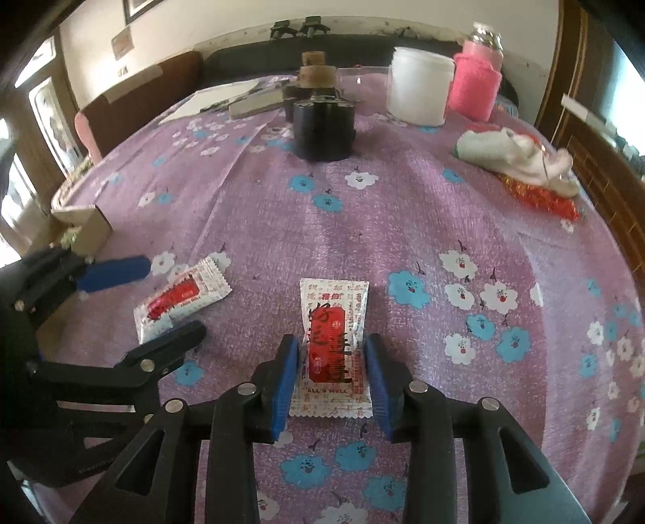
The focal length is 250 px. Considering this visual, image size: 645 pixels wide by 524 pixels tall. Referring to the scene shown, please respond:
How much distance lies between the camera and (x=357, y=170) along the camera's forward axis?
7.97 inches

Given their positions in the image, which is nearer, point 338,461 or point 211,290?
point 338,461

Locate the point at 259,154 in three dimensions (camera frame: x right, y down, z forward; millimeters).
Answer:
(-72, -126, 226)

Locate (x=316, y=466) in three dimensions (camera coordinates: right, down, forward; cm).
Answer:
(-0.6, 9.1, 9.4)

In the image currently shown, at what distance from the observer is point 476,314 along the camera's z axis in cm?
13.1

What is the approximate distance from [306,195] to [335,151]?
5.7 cm

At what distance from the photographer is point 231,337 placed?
0.131 metres

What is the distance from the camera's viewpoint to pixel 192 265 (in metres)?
0.159

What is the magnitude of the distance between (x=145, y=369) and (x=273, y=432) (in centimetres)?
6.6

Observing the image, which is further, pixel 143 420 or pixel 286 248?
pixel 286 248

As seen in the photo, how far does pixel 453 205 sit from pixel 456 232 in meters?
0.025

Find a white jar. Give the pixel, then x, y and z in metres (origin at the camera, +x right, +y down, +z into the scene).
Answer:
(419,88), at (0.112, -0.232, 0.226)

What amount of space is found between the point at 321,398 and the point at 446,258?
0.117 m

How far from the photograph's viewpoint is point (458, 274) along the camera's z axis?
0.146 m

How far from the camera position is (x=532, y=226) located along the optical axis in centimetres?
16.3

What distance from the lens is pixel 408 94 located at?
0.238 m

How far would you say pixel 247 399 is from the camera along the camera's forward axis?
69 mm

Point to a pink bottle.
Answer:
(478, 85)

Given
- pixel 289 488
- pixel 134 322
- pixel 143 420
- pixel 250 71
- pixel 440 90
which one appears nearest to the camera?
pixel 143 420

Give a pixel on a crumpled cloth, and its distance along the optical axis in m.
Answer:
(512, 152), 0.167 m
